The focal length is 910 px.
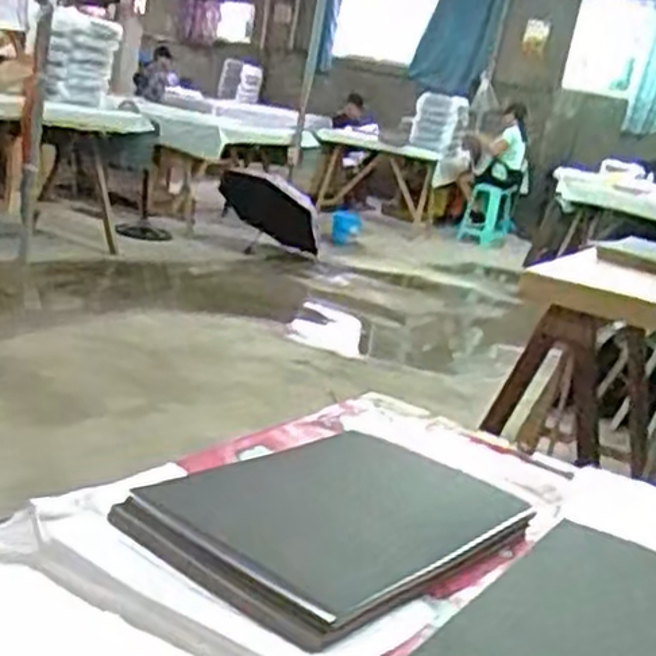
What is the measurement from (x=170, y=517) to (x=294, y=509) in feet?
0.456

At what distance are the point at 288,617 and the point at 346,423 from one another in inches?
21.28

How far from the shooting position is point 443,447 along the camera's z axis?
1292mm

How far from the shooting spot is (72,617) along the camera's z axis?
0.695 metres

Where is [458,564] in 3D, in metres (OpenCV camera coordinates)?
(0.125, 0.229, 0.880)

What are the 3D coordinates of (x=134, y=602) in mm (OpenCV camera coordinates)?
(-154, 219, 716)

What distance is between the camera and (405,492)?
949 millimetres

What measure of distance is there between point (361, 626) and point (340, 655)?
37 millimetres

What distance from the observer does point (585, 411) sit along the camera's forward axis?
2.873 meters

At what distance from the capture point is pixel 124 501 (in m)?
0.847

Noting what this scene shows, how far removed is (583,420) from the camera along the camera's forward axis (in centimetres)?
286.4

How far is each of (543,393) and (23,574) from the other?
7.604ft

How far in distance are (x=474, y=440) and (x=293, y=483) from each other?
0.411 metres

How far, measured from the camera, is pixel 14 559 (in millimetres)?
743

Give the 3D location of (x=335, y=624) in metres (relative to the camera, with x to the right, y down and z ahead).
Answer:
(0.006, 0.238, 0.726)

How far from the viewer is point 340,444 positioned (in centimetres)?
107.3

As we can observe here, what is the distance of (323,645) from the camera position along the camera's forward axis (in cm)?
71.5
